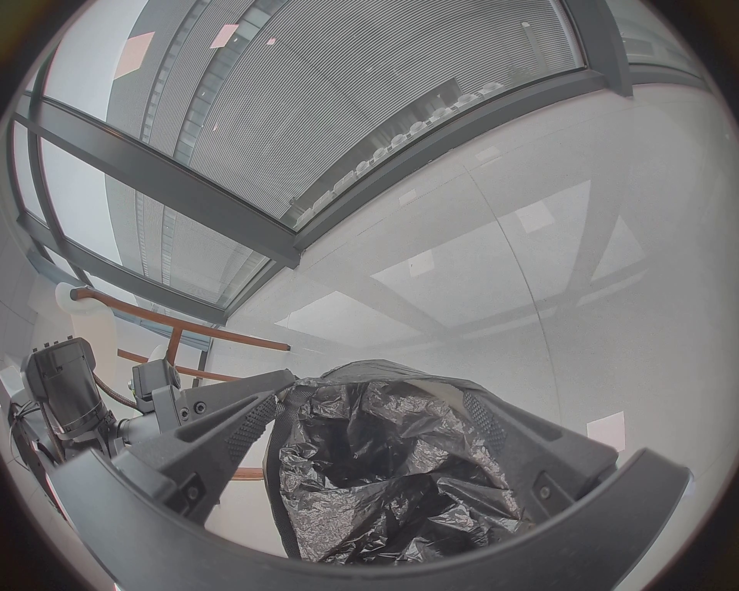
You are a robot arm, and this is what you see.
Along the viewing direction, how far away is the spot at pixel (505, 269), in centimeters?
30.6
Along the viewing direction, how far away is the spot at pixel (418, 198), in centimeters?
51.7
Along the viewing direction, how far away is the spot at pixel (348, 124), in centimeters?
51.2
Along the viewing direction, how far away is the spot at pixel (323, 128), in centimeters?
51.7
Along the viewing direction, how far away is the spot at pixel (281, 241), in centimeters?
84.6
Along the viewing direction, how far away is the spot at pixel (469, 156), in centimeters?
43.7
